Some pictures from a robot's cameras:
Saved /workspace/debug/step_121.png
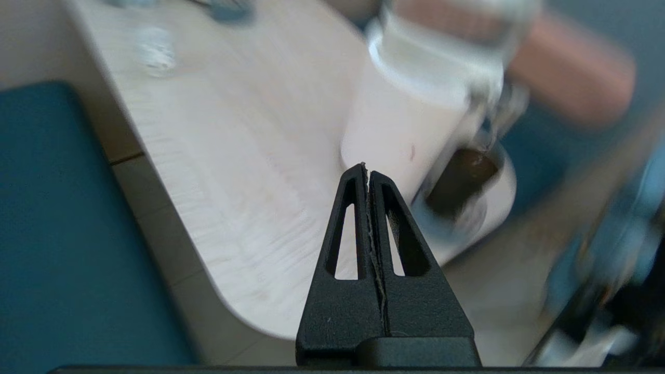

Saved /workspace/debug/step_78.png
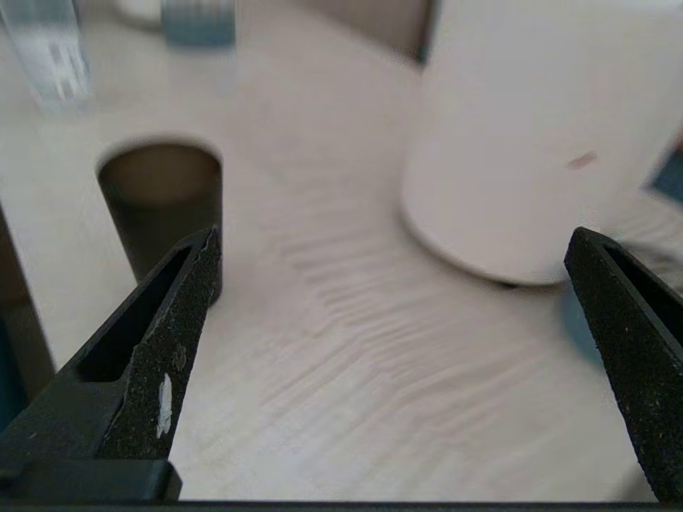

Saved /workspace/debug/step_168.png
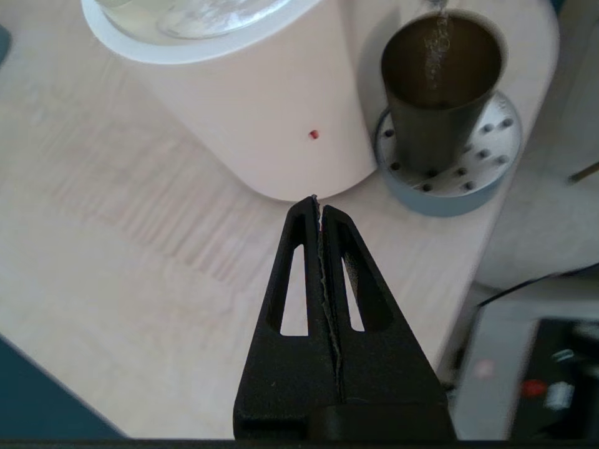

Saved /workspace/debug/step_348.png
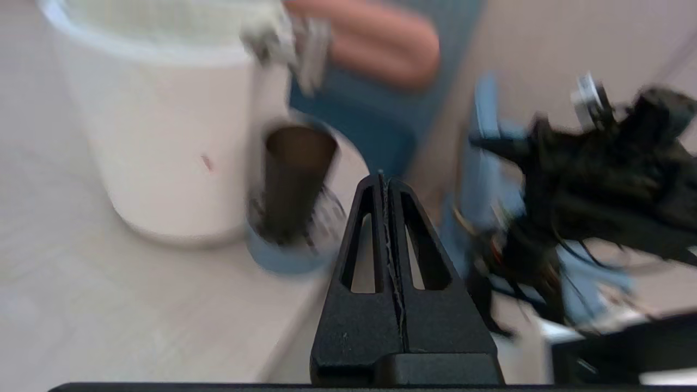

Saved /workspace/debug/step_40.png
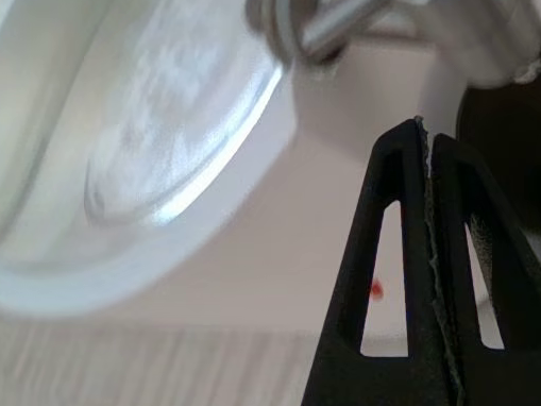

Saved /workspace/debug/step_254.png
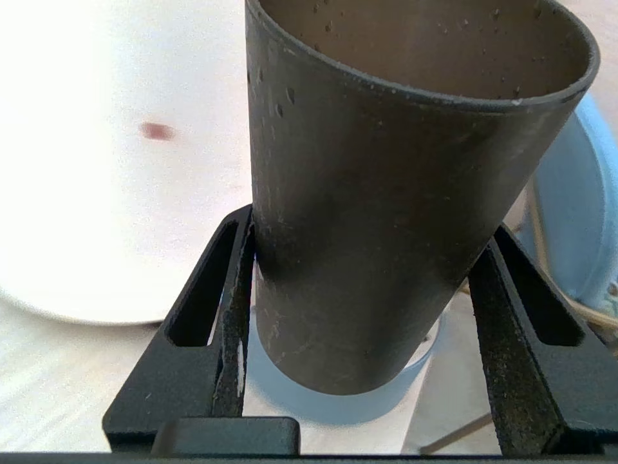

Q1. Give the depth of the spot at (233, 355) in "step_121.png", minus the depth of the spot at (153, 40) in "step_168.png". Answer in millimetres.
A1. 828

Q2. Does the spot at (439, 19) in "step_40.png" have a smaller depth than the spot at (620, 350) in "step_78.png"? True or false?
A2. False.

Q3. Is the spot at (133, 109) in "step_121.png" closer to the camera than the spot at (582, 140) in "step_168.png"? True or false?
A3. True.

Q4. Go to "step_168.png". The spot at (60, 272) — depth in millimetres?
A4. 492

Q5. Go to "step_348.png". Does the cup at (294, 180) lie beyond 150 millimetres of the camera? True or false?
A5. True.

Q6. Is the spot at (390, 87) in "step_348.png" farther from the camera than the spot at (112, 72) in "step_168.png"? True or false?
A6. True.

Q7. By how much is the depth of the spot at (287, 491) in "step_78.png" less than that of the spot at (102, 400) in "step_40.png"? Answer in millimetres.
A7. 257

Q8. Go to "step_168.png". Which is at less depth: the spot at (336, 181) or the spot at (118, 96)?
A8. spot at (336, 181)

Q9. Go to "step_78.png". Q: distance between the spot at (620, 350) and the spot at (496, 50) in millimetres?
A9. 257

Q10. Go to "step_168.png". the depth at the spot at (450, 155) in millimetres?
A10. 333

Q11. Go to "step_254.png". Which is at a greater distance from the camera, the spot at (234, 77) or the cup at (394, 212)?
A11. spot at (234, 77)

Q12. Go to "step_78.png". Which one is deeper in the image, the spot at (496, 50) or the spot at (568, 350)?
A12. spot at (568, 350)

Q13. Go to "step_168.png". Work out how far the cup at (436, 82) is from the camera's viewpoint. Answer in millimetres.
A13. 314

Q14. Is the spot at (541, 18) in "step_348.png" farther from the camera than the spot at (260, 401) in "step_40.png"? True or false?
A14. True.

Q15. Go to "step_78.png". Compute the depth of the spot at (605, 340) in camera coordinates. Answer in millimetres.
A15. 102

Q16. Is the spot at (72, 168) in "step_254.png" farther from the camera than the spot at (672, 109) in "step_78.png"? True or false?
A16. False.

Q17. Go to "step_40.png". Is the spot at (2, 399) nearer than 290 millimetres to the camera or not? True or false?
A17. False.

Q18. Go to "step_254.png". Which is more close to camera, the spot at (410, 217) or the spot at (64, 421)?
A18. spot at (410, 217)

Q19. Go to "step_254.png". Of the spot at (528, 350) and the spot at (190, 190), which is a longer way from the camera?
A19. spot at (190, 190)

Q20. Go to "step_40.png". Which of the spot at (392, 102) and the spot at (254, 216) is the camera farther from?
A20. spot at (392, 102)

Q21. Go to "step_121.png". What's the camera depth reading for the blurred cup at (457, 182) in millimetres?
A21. 499

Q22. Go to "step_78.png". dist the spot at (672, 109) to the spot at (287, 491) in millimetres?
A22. 333

